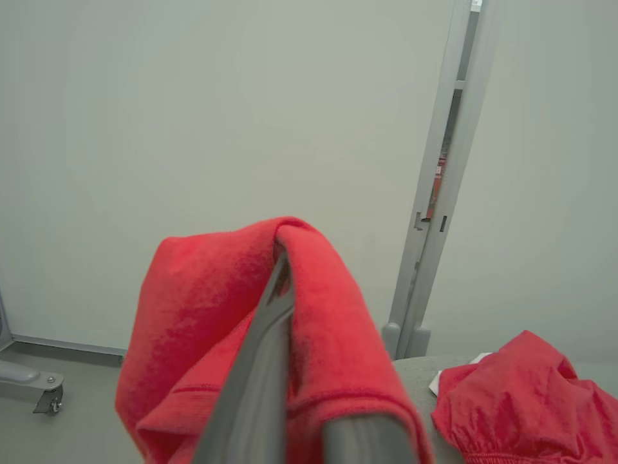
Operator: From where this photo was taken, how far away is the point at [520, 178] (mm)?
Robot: Approx. 646 millimetres.
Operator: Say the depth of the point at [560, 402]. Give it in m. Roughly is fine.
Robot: Approx. 0.26 metres.
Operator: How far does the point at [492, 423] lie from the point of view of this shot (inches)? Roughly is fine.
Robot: Approx. 11 inches.
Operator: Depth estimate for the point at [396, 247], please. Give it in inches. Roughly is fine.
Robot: Approx. 27 inches.
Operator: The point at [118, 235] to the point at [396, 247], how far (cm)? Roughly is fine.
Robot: Approx. 61 centimetres.
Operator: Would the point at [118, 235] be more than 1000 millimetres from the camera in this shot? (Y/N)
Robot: N.
